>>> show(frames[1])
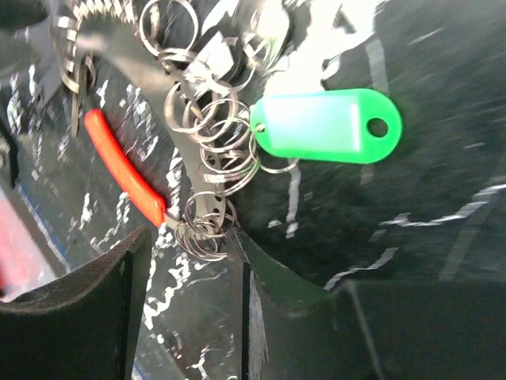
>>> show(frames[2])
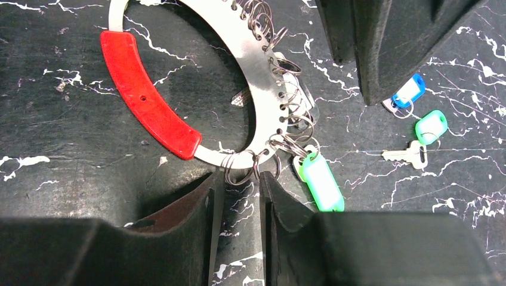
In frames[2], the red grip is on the left.
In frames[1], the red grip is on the left.
